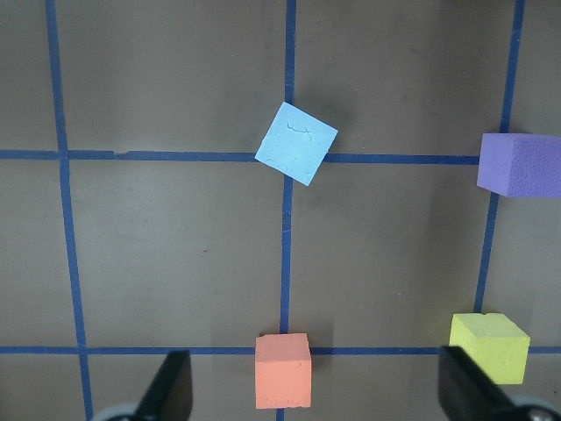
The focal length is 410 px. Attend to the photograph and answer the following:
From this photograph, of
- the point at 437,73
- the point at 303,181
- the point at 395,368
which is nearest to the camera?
the point at 303,181

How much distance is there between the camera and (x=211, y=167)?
1.464ft

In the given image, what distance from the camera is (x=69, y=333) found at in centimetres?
48.6

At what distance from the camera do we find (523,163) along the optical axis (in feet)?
1.288

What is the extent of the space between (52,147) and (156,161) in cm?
11.2

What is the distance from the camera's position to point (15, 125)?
42.8 centimetres

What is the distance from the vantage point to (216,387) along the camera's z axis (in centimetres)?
51.0

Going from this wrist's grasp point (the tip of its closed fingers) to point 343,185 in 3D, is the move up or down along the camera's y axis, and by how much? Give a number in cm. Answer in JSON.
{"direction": "up", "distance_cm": 8.5}

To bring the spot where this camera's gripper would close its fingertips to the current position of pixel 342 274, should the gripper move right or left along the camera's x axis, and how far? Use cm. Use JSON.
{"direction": "right", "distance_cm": 5.6}

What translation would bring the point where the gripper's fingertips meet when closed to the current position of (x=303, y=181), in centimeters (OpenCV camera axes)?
(0.7, -8.6, 23.4)

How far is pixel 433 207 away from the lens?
18.31 inches

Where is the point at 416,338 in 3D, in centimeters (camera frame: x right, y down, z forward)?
(16.3, 16.3, 50.3)

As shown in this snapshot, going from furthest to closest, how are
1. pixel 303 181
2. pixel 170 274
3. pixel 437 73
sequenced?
pixel 170 274 → pixel 437 73 → pixel 303 181

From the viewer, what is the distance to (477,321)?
0.476 metres

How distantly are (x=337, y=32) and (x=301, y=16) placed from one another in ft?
0.133

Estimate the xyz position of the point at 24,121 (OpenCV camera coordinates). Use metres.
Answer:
(-0.277, -0.092, 0.428)

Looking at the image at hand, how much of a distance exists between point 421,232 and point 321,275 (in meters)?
0.127

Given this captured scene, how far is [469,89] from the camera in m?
0.436

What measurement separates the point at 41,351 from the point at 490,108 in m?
0.594

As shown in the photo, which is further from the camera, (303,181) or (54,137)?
(54,137)

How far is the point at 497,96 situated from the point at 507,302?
9.74 inches

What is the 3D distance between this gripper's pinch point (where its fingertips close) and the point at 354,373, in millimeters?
390

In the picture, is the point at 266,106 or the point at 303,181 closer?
the point at 303,181

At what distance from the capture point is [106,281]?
0.472 meters

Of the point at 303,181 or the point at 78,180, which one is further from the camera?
the point at 78,180

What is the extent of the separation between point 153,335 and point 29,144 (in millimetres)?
257

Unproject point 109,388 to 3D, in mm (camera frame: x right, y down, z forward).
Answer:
(-221, 226, 506)
